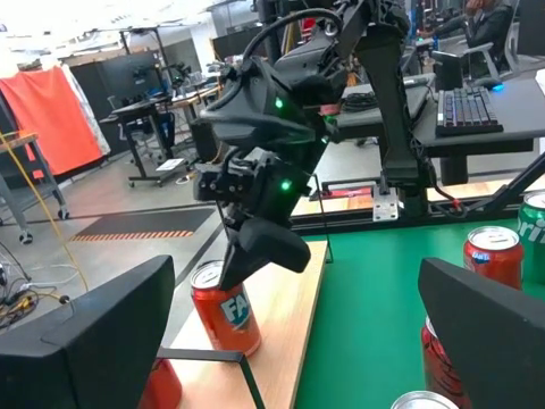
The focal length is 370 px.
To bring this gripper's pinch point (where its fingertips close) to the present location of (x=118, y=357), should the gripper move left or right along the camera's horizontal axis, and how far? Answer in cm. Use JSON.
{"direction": "left", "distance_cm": 3.9}

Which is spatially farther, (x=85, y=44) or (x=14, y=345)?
(x=85, y=44)

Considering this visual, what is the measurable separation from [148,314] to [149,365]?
14 millimetres

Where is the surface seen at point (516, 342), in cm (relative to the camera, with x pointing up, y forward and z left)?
(-2.7, 7.2, -4.8)

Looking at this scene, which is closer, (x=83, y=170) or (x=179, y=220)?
(x=179, y=220)

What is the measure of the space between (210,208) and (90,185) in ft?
8.440

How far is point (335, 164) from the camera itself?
11.584 ft

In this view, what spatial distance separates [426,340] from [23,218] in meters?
4.204

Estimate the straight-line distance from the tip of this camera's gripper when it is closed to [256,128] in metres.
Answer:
0.218

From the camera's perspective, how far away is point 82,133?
529.3 centimetres

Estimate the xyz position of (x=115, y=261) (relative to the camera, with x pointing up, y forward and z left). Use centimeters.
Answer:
(-45.3, 286.5, 124.4)

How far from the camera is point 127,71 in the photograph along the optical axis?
406.8cm

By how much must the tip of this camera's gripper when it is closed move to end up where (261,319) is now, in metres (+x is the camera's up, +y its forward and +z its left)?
(-0.149, 0.428, 0.024)

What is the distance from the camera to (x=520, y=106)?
108.0 cm

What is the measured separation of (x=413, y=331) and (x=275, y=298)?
8.05 inches

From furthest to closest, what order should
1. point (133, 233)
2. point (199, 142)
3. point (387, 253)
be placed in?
point (199, 142)
point (133, 233)
point (387, 253)

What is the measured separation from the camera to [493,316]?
0.078 metres

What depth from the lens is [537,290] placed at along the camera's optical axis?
1.717 ft

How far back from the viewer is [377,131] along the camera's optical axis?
41.91 inches

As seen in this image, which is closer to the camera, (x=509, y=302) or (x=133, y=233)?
(x=509, y=302)

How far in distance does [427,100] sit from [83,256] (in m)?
2.926

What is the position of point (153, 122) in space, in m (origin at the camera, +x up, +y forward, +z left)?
(1.023, 4.544, 1.479)

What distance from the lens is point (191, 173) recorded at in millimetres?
4491

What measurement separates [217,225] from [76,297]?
3.755ft

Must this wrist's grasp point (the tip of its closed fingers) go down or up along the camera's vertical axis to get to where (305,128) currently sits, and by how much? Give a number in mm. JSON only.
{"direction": "up", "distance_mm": 89}

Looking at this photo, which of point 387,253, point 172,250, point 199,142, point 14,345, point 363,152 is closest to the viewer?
point 14,345

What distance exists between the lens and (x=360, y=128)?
3.547 ft
